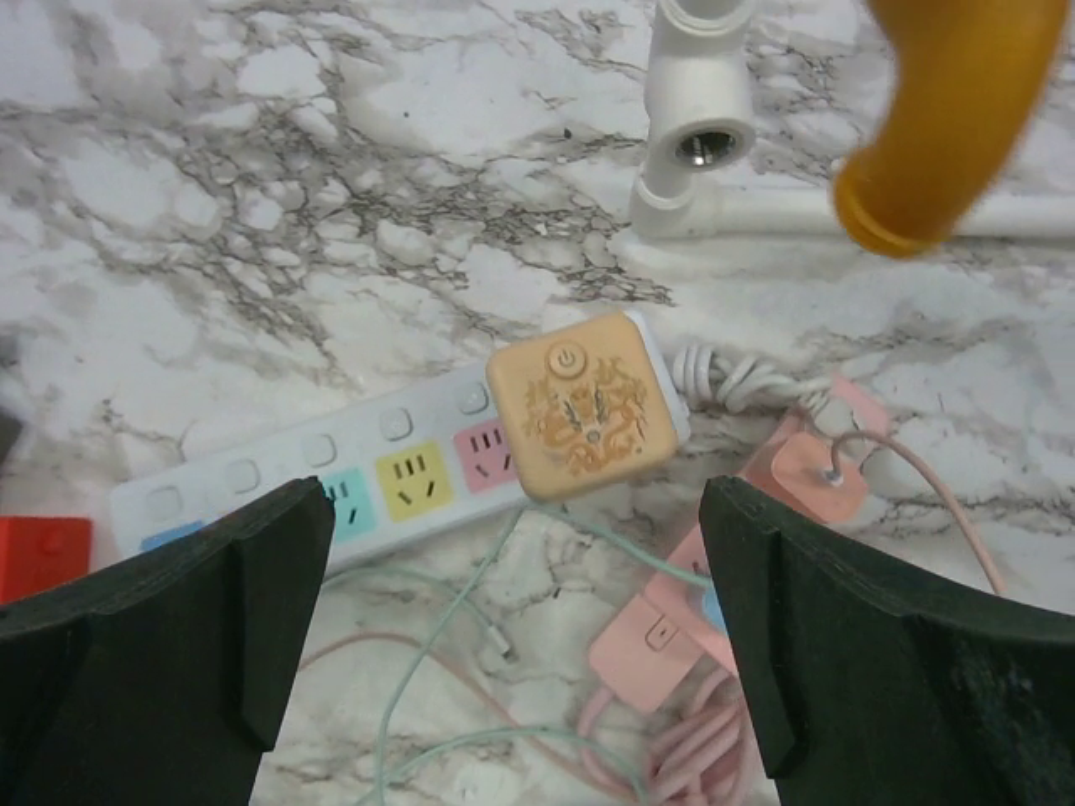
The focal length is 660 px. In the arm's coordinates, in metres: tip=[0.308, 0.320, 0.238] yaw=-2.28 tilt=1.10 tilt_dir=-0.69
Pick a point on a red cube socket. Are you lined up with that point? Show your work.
Red cube socket: at (42, 549)
Going straight down, the gripper lands at: (545, 532)
Gap right in the picture: about -0.257 m
Gap up in the picture: about -0.009 m
Picture right, in the arm's axes = (cos(yaw), sin(yaw)) = (cos(-2.28), sin(-2.28)) = (-0.651, -0.759)
Picture up, in the arm's axes = (-sin(yaw), cos(yaw)) = (0.759, -0.651)
Move = gap right * picture right + gap up * picture up = -0.257 * (-0.651, -0.759) + (-0.009) * (0.759, -0.651) = (0.160, 0.201) m
New position = tip + move = (0.308, 0.320) + (0.160, 0.201) = (0.468, 0.521) m
Distance to move = sqrt(0.160^2 + 0.201^2) = 0.257 m
Lined up (within 0.02 m)? 0.257 >= 0.02, so no
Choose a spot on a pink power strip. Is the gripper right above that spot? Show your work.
Pink power strip: at (659, 637)
Going straight down, the gripper lands at: (545, 532)
Gap right in the picture: about 0.056 m
Gap up in the picture: about -0.052 m
Picture right, in the arm's axes = (cos(yaw), sin(yaw)) = (cos(-2.28), sin(-2.28)) = (-0.651, -0.759)
Picture up, in the arm's axes = (-sin(yaw), cos(yaw)) = (0.759, -0.651)
Move = gap right * picture right + gap up * picture up = 0.056 * (-0.651, -0.759) + (-0.052) * (0.759, -0.651) = (-0.076, -0.009) m
New position = tip + move = (0.308, 0.320) + (-0.076, -0.009) = (0.232, 0.311) m
Distance to move = sqrt((-0.076)^2 + (-0.009)^2) = 0.077 m
Lined up (within 0.02 m)? 0.077 >= 0.02, so no
